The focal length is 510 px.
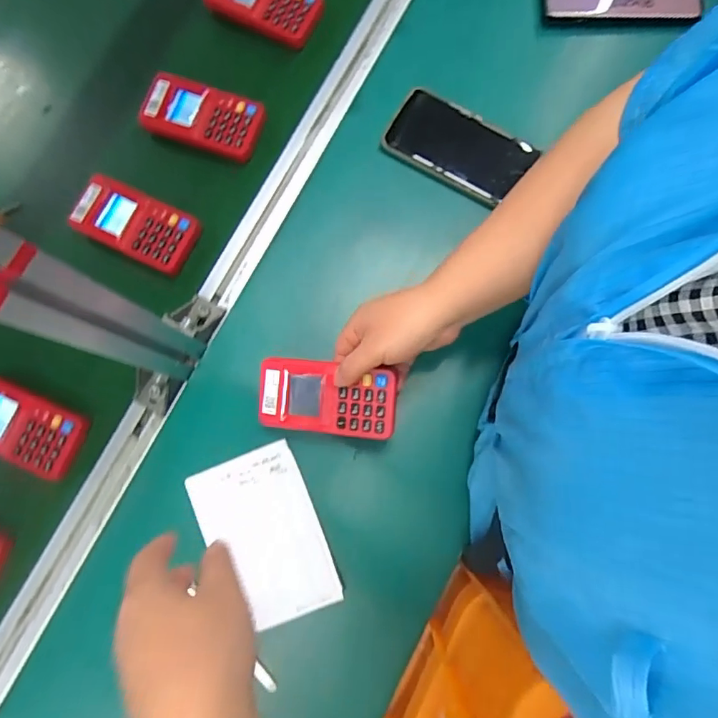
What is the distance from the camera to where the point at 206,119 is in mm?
520

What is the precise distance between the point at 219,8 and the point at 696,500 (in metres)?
0.633

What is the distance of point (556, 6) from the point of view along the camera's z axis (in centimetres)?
52.7

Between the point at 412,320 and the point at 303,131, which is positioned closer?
the point at 412,320

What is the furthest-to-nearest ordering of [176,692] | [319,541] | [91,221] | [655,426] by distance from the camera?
[91,221] → [319,541] → [176,692] → [655,426]

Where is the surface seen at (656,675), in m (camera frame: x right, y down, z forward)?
(0.099, 0.105, 0.168)

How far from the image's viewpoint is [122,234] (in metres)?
0.511

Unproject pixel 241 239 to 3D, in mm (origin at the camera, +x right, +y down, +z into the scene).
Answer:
(-123, -124, 529)

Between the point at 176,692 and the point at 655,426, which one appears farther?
the point at 176,692

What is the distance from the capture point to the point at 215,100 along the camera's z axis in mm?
526

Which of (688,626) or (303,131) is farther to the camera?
(303,131)

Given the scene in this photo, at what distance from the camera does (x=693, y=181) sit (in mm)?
194

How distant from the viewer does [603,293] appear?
22.1 cm

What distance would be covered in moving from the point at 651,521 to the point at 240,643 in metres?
0.185

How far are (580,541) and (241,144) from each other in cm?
48.0

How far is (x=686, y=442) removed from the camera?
0.177m

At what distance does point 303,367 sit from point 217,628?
23.6 centimetres

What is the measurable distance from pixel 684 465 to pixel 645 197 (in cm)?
11.1

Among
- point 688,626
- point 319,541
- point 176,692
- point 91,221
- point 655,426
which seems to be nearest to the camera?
point 688,626

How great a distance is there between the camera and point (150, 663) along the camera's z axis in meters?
0.218

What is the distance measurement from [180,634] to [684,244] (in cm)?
26.6

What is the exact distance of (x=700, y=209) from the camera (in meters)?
0.185

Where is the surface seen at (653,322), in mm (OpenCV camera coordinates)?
(115, -14, 197)
